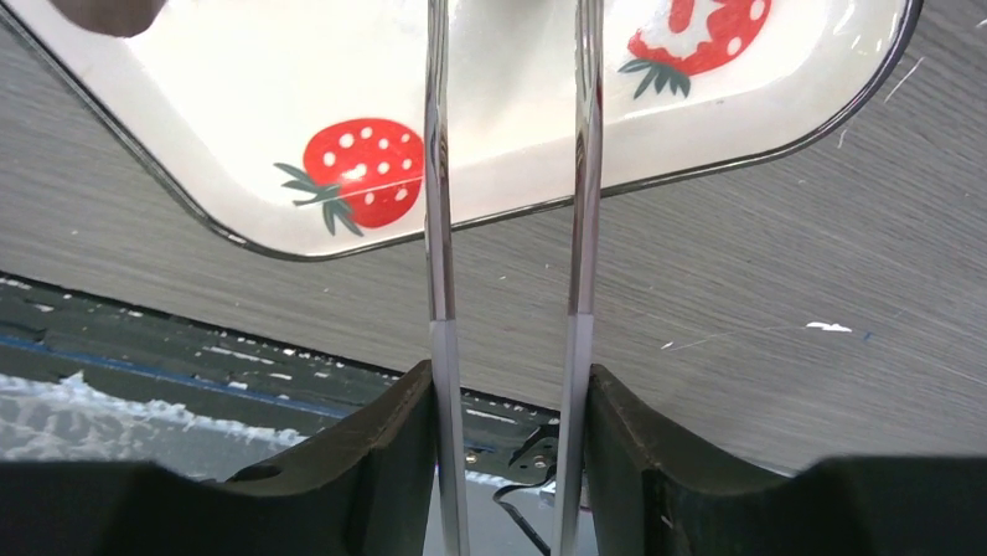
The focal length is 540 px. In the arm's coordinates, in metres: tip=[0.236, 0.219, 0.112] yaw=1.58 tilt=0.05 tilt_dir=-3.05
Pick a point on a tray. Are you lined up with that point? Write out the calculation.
Tray: at (261, 96)
Spot straight below the gripper: (511, 174)
Gap right in the picture ≈ -0.091 m
Gap up in the picture ≈ 0.031 m
Picture right, in the arm's axes = (cos(yaw), sin(yaw)) = (cos(1.58), sin(1.58)) = (-0.009, 1.000)
Picture up, in the arm's axes = (-sin(yaw), cos(yaw)) = (-1.000, -0.009)
Move = gap right × picture right + gap up × picture up = -0.091 × (-0.009, 1.000) + 0.031 × (-1.000, -0.009) = (-0.030, -0.091) m
New position = tip + move = (0.236, 0.219) + (-0.030, -0.091) = (0.206, 0.128) m
Distance to move = √((-0.030)² + (-0.091)²) = 0.096 m
Lined up (within 0.02 m)? 0.096 ≥ 0.02, so no
